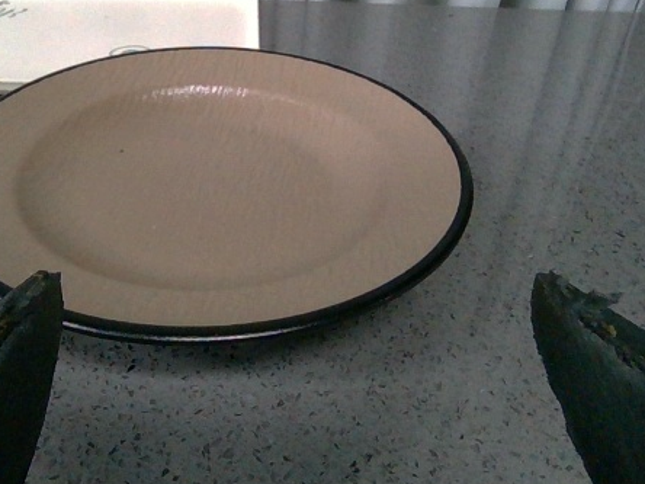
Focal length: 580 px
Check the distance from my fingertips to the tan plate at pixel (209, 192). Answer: 172 millimetres
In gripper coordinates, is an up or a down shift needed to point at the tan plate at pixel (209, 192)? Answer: down
